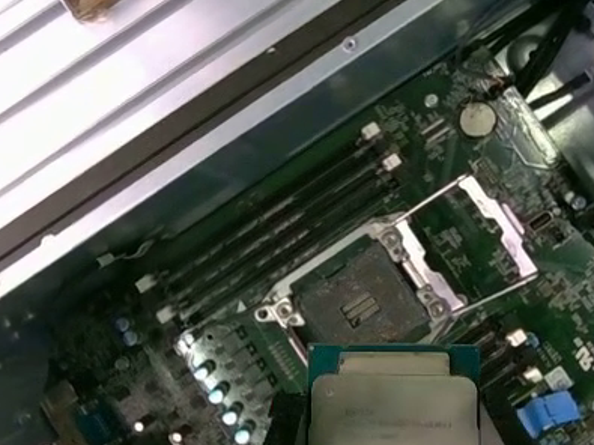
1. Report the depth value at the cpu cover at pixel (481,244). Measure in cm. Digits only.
33
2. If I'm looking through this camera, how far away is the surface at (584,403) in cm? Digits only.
32
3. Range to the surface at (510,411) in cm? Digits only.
14
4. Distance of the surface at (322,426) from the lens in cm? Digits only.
15
